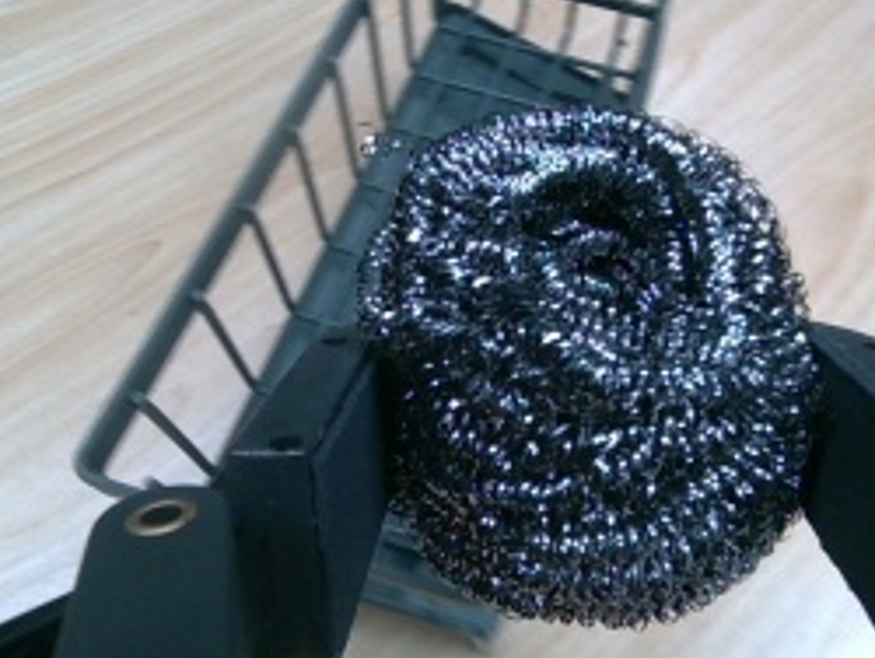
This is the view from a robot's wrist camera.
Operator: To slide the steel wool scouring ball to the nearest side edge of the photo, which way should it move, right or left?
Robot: Right.
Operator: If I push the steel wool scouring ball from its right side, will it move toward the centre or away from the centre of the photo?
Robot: Toward the centre.
